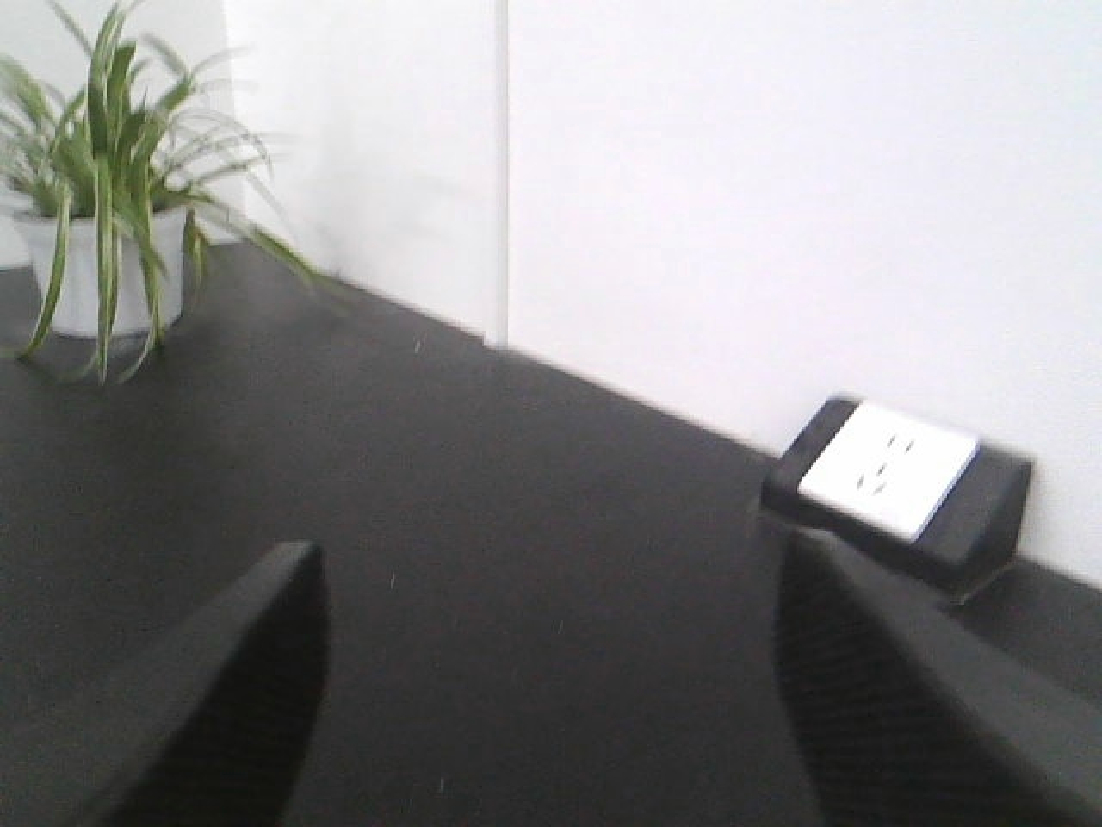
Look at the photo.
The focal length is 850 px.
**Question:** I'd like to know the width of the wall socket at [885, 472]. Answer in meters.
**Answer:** 0.084 meters

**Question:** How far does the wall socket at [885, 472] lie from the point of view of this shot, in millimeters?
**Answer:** 575 millimeters

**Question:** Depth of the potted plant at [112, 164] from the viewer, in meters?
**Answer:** 0.906 meters

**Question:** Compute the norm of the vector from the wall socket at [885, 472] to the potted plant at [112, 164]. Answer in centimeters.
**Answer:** 82.1 centimeters

